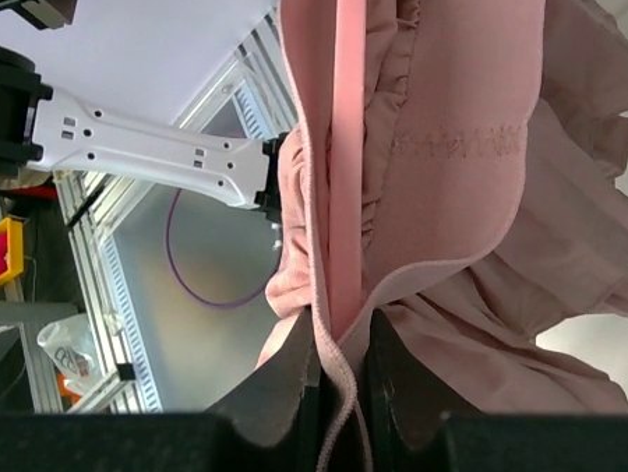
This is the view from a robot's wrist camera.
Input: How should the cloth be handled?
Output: Grip it firmly but gently, and move it slowly so it doesn't snag or stretch.
Input: How much farther from the viewer is pixel [517, 354] than pixel [445, 52]? Report lengths in mm.
Output: 32 mm.
Input: Checking: how far is pixel [588, 200] from the pink skirt at [487, 115]? Report lengths in mm.
Output: 92 mm.
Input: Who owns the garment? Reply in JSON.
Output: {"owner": null, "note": "can't tell from the photo"}
Input: how far pixel [445, 52] from pixel [3, 319]
Report lengths in mm.
Output: 2489 mm.
Input: Distance from camera to the pink skirt at [487, 115]: does it exceed 70 mm?
Output: Yes.
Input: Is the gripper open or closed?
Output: Closed on the fabric
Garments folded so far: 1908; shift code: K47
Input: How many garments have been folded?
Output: So far, 1908 garments have been folded.
